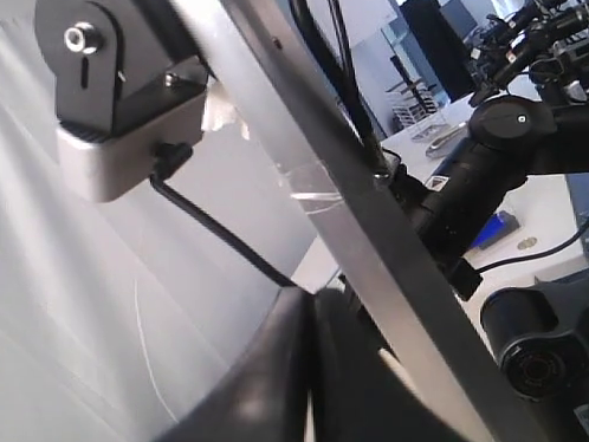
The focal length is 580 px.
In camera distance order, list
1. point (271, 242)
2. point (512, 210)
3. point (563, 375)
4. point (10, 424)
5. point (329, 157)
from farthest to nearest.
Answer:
point (271, 242), point (512, 210), point (10, 424), point (563, 375), point (329, 157)

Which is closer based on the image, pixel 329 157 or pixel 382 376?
pixel 382 376

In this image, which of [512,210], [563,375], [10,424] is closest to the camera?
[563,375]

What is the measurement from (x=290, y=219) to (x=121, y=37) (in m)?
1.736

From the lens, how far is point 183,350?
1.370 meters

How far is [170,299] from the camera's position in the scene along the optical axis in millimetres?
1396

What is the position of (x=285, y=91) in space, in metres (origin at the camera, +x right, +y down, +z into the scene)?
(-0.003, -0.039, 0.173)

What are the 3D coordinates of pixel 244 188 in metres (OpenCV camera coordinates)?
(-0.153, -0.099, 1.771)

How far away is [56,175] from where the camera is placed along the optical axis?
50.54 inches

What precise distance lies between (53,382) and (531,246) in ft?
2.915

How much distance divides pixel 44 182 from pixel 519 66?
1.180m

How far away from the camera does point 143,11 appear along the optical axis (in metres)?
0.164

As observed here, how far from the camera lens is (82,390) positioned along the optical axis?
3.767 ft

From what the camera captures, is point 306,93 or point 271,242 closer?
point 306,93

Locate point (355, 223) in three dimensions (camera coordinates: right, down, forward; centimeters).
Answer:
(1.9, 0.1, 18.3)

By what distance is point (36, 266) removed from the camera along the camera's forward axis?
1.170 m

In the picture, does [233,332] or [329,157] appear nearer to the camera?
[329,157]

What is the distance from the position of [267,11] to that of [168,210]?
135.3cm

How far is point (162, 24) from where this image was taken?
16.6 centimetres

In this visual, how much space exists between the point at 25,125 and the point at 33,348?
0.479 metres

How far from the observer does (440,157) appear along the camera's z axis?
1704mm

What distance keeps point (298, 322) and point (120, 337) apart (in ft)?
4.040

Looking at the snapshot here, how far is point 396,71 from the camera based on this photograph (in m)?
4.623
